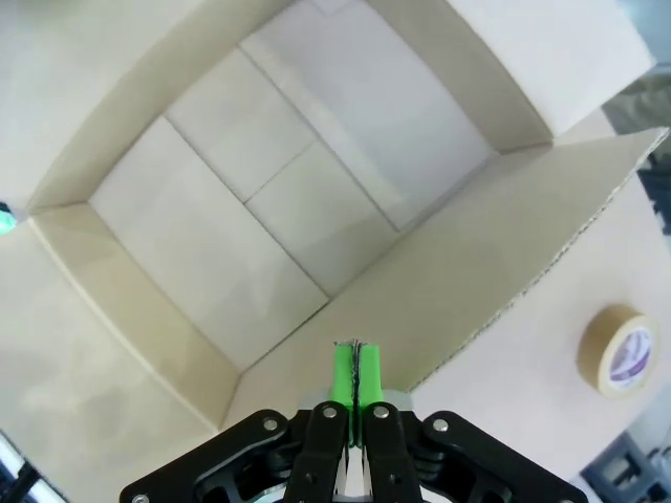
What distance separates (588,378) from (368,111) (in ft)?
1.31

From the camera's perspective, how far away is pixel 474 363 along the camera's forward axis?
0.39 metres

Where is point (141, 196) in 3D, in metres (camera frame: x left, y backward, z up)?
(0.193, -0.338, 0.062)

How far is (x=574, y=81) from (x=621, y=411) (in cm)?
48.2

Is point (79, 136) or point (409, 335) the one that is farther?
point (79, 136)

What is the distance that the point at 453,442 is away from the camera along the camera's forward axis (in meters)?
0.09

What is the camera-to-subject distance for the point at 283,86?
32.6 cm

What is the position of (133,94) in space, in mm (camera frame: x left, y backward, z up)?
(163, -255, 132)

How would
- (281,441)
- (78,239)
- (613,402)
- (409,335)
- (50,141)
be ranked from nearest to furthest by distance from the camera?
(281,441)
(409,335)
(50,141)
(78,239)
(613,402)

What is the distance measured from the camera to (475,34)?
22.6 cm

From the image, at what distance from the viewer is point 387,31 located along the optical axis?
31.9cm

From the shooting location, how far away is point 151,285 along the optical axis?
348 mm

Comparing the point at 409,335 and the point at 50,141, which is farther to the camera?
the point at 50,141

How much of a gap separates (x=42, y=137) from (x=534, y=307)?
19.32 inches

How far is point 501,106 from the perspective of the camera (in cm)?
27.2

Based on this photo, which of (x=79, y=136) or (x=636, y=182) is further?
(x=636, y=182)

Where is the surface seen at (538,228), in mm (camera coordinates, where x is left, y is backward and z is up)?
(-96, -163, 15)

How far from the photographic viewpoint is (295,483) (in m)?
0.07

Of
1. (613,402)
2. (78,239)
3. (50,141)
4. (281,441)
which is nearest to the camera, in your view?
(281,441)

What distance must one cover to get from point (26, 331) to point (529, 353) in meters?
0.49

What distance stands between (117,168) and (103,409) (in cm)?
23.3

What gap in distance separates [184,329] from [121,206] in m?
0.14

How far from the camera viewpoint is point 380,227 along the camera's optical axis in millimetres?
355
